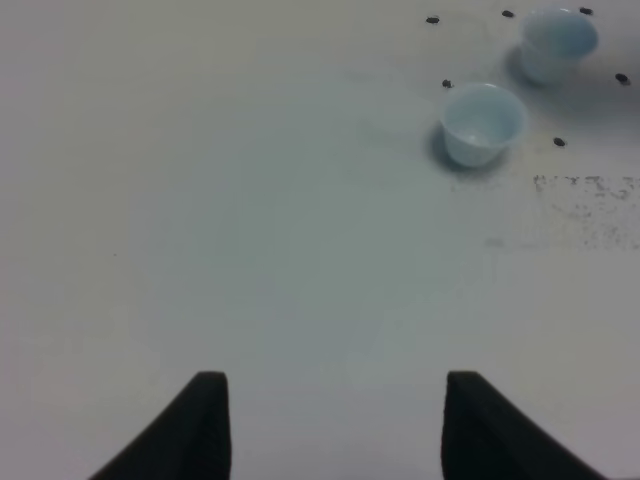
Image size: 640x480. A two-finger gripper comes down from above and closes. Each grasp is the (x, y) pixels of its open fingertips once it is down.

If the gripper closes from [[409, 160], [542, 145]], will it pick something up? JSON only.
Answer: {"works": true}

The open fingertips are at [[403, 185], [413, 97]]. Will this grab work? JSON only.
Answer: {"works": false, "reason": "slips"}

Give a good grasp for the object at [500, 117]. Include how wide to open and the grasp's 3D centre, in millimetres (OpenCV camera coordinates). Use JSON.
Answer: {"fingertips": [[416, 129], [531, 162]], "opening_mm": 75, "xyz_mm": [95, -63, 391]}

